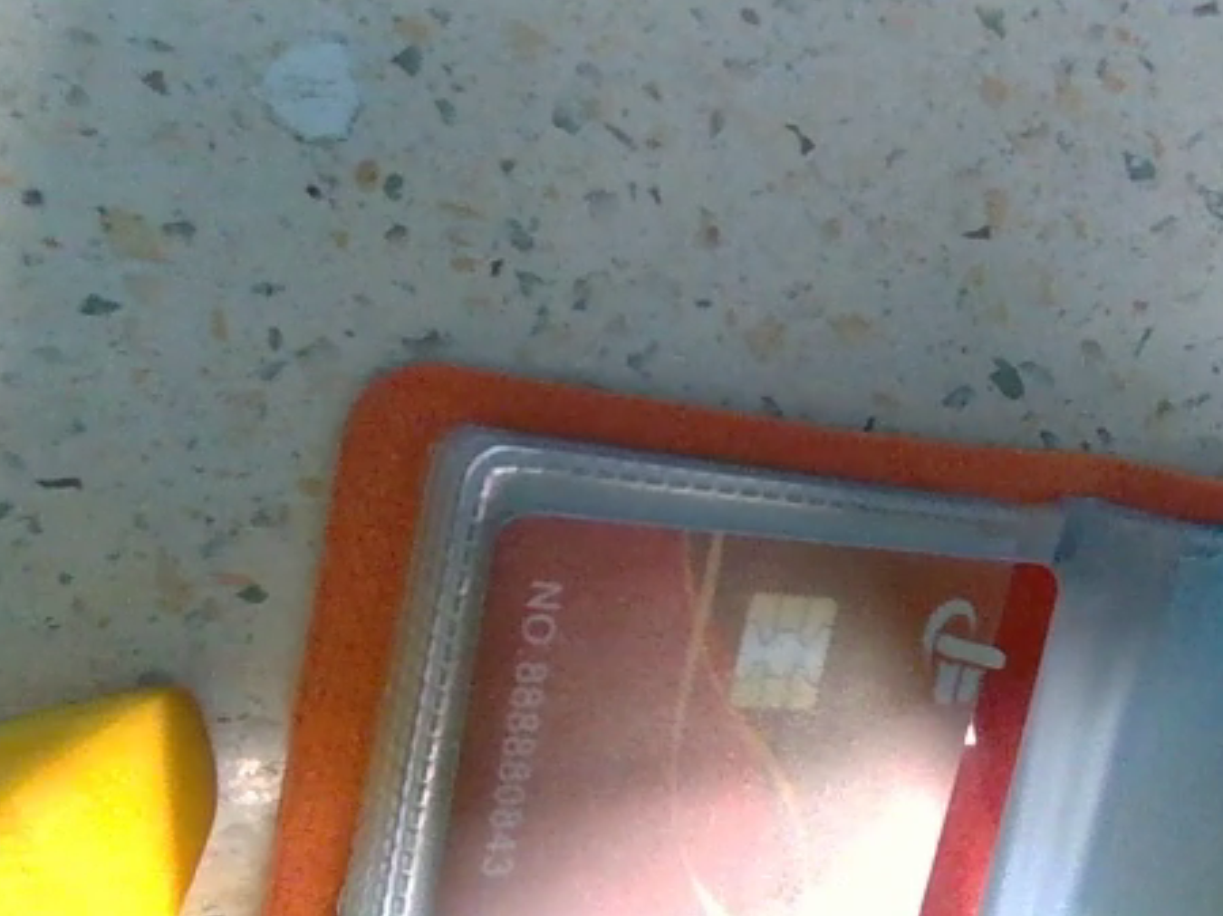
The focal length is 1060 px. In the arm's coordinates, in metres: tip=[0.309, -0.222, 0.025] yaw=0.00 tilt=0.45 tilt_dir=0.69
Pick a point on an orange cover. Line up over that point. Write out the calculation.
Orange cover: at (411, 406)
Spot straight below the gripper: (697, 702)
Error right in the image ≈ -0.025 m
Error up in the image ≈ 0.030 m
Image right, in the arm's axes = (cos(yaw), sin(yaw)) = (cos(0.00), sin(0.00)) = (1.000, 0.000)
Image up, in the arm's axes = (-sin(yaw), cos(yaw)) = (0.000, 1.000)
Move = error right * image right + error up * image up = -0.025 * (1.000, 0.000) + 0.030 * (0.000, 1.000) = (-0.025, 0.030) m
New position = tip + move = (0.309, -0.222) + (-0.025, 0.030) = (0.284, -0.192) m
Distance to move = sqrt((-0.025)^2 + 0.030^2) = 0.039 m
Lined up before moving (within 0.02 m)? 0.039 >= 0.02, so no
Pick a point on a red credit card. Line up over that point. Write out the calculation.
Red credit card: at (713, 816)
Spot straight below the gripper: (697, 702)
Error right in the image ≈ 0.002 m
Error up in the image ≈ -0.013 m
Image right, in the arm's axes = (cos(yaw), sin(yaw)) = (cos(0.00), sin(0.00)) = (1.000, 0.000)
Image up, in the arm's axes = (-sin(yaw), cos(yaw)) = (0.000, 1.000)
Move = error right * image right + error up * image up = 0.002 * (1.000, 0.000) + (-0.013) * (0.000, 1.000) = (0.002, -0.013) m
New position = tip + move = (0.309, -0.222) + (0.002, -0.013) = (0.311, -0.235) m
Distance to move = sqrt(0.002^2 + (-0.013)^2) = 0.013 m
Lined up before moving (within 0.02 m)? 0.013 < 0.02, so yes
